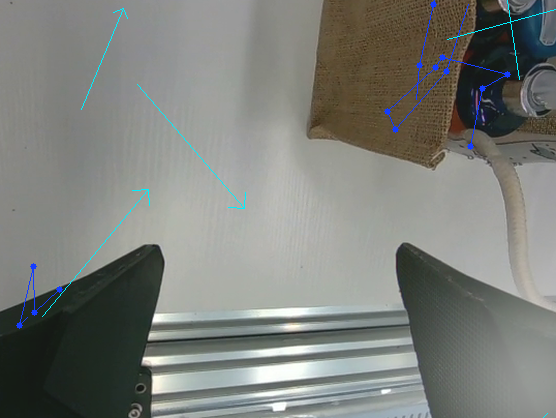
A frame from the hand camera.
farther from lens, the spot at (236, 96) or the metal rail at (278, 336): the metal rail at (278, 336)
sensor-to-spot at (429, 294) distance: 117 mm
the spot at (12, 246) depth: 302 mm
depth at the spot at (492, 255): 453 mm
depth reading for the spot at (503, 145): 240 mm
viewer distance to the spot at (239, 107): 326 mm
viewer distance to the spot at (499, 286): 469 mm
